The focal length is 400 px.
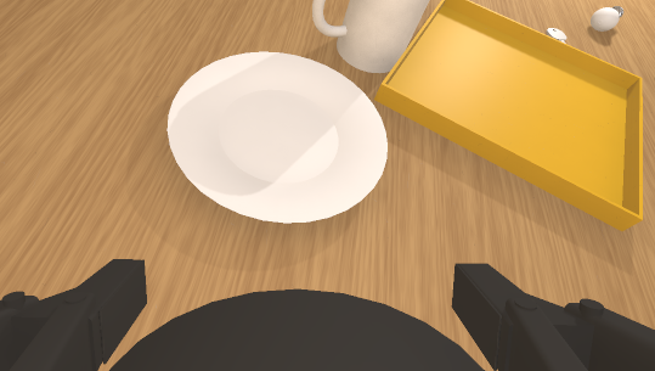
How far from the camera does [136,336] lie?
0.21 meters

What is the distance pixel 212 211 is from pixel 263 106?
0.331 ft

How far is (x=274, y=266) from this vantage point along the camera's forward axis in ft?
0.83

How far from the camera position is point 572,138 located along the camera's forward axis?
38.7 cm

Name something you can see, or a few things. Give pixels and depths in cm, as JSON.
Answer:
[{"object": "tray", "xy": [526, 106], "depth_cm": 39.8}, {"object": "mug", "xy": [380, 1], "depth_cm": 32.0}, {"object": "key", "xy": [557, 34], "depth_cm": 49.0}, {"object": "plate", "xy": [277, 138], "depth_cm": 30.4}, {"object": "bulb", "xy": [606, 18], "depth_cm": 50.1}]

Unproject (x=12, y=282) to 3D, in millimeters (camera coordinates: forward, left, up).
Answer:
(211, 173, -54)

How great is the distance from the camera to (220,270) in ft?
0.80

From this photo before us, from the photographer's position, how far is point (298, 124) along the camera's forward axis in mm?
316

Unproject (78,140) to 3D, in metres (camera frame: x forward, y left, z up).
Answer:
(0.265, 0.175, 0.031)

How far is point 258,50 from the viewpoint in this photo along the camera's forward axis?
1.180 ft

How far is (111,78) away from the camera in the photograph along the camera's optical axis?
0.989 feet

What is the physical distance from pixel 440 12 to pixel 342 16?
0.12 meters

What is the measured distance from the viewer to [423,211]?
0.30m

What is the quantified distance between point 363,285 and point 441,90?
21.1 cm

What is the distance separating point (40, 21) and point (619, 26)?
66.7 cm
